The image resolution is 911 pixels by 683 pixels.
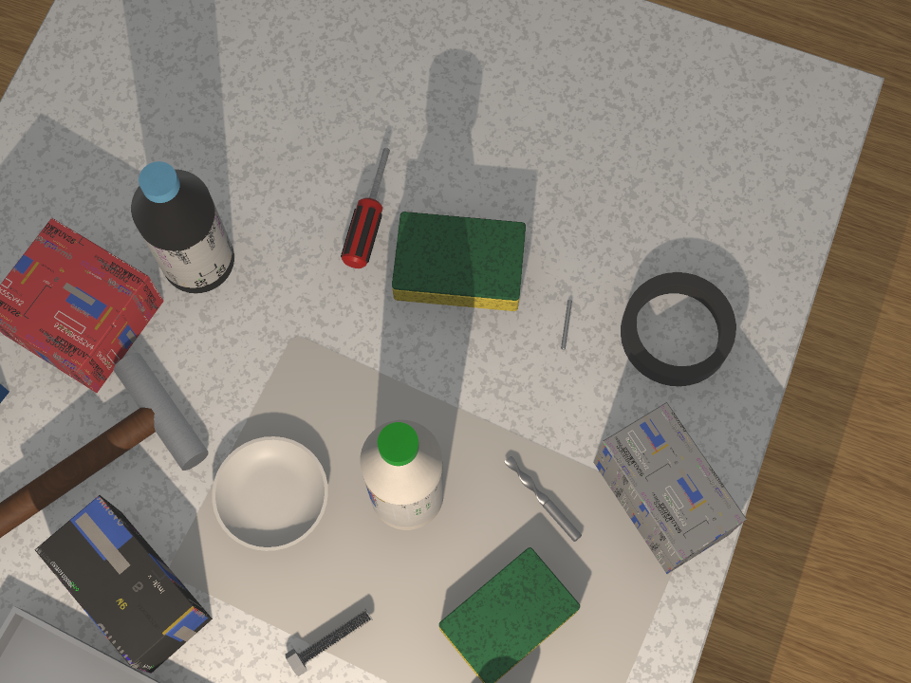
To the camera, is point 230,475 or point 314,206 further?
point 314,206

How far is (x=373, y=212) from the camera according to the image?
1217 millimetres

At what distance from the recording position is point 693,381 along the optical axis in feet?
3.879

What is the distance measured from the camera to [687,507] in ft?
3.540

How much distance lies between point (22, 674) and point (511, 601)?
1.337 ft

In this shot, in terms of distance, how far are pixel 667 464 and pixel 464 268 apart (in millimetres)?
251

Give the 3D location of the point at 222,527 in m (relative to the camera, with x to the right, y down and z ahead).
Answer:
(-0.196, 0.157, 1.135)

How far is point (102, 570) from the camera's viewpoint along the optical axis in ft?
3.502

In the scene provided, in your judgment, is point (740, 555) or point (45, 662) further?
point (740, 555)

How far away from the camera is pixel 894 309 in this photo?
6.458 feet

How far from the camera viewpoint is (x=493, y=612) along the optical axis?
110.3 centimetres

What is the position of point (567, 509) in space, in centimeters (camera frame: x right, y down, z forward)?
(9.6, 14.4, 115.7)

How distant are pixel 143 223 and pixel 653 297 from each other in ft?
1.476

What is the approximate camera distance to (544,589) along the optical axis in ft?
3.636

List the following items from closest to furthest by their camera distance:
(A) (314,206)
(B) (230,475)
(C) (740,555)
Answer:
(B) (230,475), (A) (314,206), (C) (740,555)

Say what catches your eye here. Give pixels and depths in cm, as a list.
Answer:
- bottle (182, 228): 109.7 cm
- bolt (325, 643): 111.0 cm

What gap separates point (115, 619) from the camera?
1.056 meters

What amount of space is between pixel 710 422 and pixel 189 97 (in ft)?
1.876
